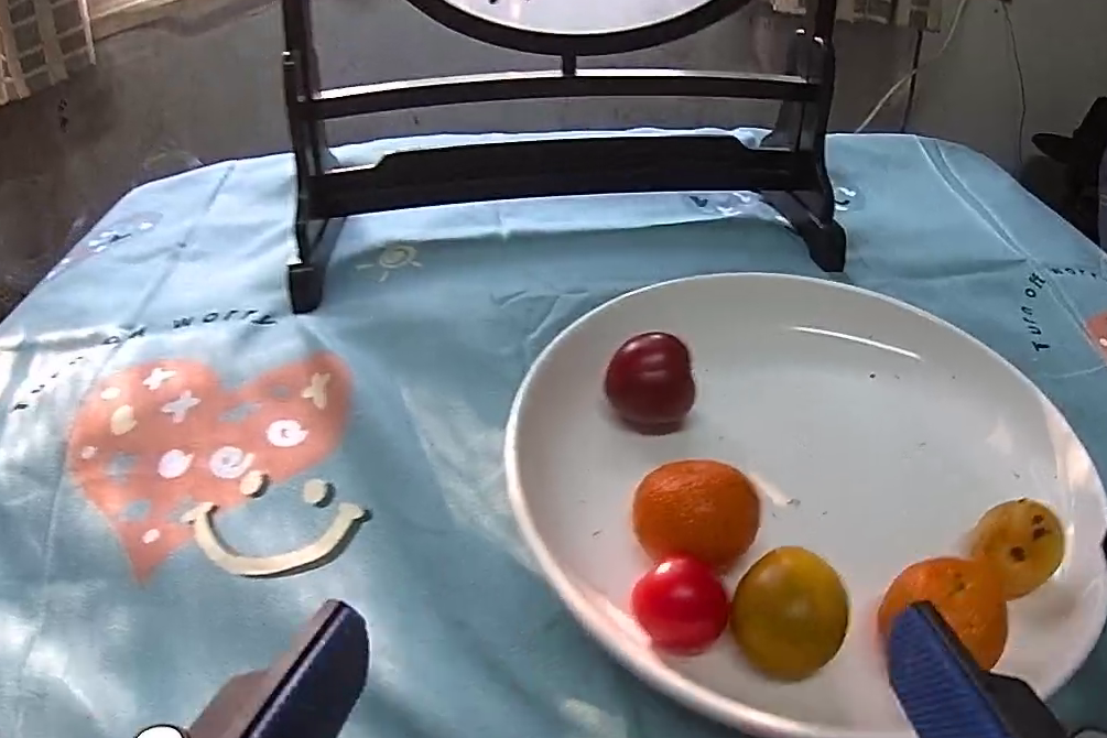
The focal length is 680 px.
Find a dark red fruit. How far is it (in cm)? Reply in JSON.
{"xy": [652, 390], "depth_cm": 27.9}
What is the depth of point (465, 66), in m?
0.908
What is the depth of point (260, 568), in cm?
22.9
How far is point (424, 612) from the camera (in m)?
0.226
